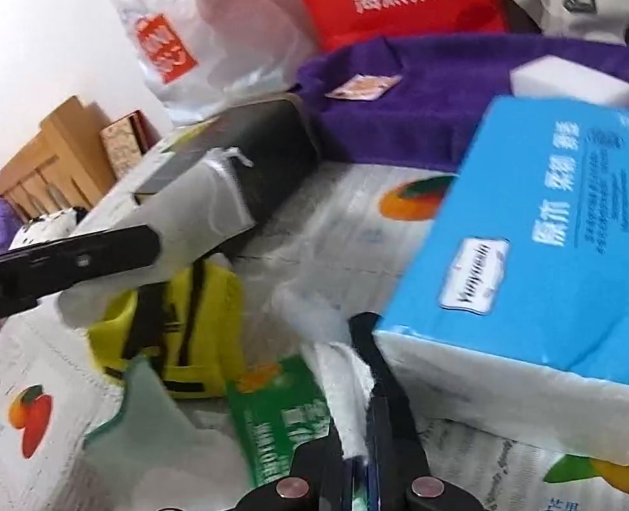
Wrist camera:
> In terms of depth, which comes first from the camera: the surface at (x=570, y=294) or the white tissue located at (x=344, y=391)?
the surface at (x=570, y=294)
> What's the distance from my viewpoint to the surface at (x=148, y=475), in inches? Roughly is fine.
6 inches
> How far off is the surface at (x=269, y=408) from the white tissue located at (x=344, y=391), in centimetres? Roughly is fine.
5 centimetres
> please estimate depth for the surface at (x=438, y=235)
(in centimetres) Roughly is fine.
13 centimetres
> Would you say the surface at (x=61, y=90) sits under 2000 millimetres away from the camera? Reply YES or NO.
YES
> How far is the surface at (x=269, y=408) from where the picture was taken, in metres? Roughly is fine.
0.15 metres
